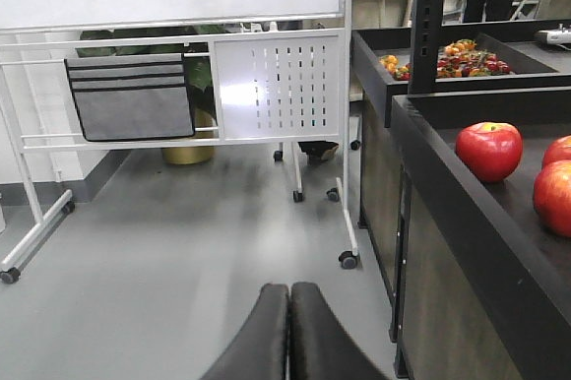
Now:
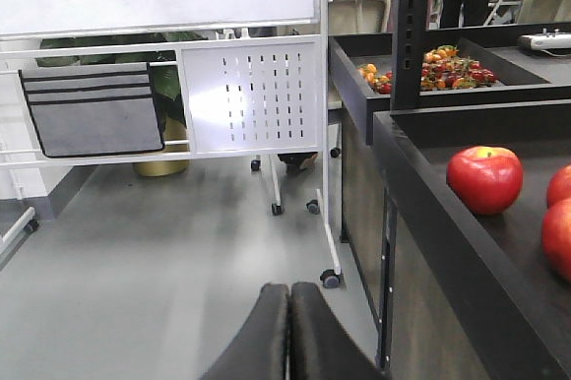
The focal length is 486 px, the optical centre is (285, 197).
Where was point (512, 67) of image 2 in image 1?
[527, 60]
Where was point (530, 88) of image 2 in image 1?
[539, 76]
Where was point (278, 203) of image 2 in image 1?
[299, 190]
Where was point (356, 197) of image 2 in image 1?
[375, 182]
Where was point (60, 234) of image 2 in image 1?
[95, 215]
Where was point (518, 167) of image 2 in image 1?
[518, 140]
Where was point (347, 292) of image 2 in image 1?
[363, 272]
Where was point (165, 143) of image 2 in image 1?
[196, 129]
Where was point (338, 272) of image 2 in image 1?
[355, 253]
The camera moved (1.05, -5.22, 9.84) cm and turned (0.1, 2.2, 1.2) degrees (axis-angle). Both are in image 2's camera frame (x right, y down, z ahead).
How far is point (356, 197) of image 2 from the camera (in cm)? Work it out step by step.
Same point in image 1: (375, 182)
Lens distortion: small
With the camera's turn undone = (375, 182) rotated by (-0.1, -2.2, -1.2) degrees = (356, 181)
Disparity in y = 181 - 197 = -16 px
Pixels from centre = 181 - 197 = -16 px
Depth = (focal length * move down - pixels from centre * move ahead) / disparity = (486 * (-5.22) - (-16) * 9.84) / (-16) = (-2536.92 - (-157.44)) / (-16) = -2379.48 / (-16) = 148.7 cm
